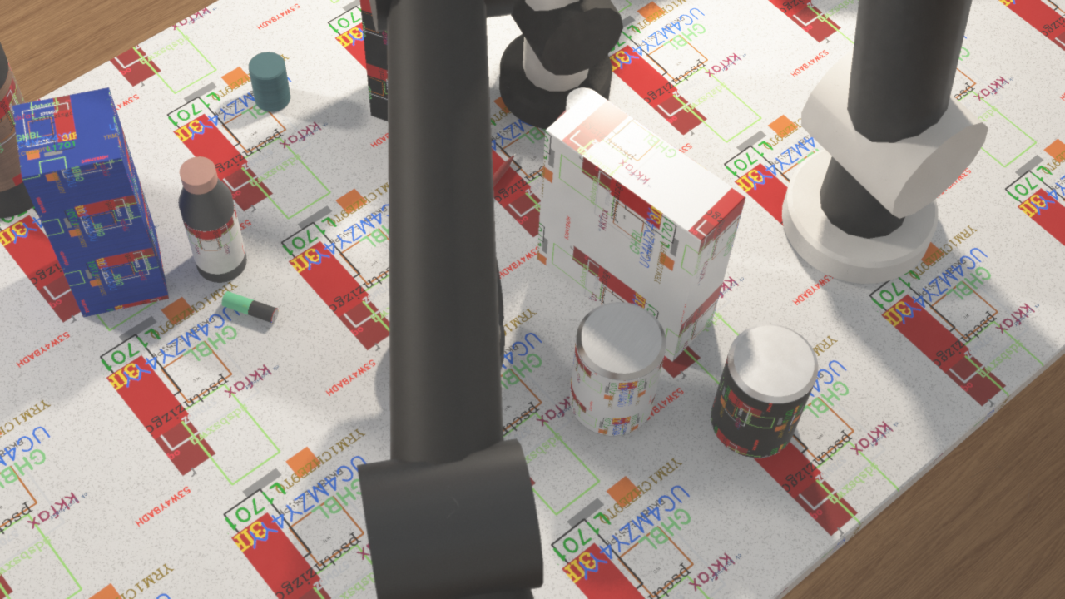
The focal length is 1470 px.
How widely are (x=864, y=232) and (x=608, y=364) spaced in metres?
0.311

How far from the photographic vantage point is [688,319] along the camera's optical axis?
4.153ft

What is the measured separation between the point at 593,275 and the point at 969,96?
0.467m

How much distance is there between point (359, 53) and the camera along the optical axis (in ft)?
4.891

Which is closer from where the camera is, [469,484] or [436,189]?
[469,484]

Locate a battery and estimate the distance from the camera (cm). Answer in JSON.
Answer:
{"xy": [250, 307], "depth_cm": 131.3}

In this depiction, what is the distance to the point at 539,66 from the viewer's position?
1405 millimetres

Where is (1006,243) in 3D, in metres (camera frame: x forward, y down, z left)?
(1.395, -0.053, -0.451)

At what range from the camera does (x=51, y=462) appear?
4.076ft

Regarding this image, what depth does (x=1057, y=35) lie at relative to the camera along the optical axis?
153.6 centimetres

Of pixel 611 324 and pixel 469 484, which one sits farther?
pixel 611 324

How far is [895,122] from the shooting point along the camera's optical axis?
1192 millimetres

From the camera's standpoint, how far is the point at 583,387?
4.007 feet

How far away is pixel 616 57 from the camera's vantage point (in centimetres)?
150.0

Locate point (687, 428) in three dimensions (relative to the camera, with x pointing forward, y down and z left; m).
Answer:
(1.280, 0.113, -0.136)

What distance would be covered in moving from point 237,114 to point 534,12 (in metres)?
0.321

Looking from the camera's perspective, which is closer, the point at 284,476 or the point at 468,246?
the point at 468,246

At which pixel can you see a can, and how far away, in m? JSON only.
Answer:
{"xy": [616, 368], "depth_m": 1.183}

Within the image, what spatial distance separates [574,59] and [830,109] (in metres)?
0.253
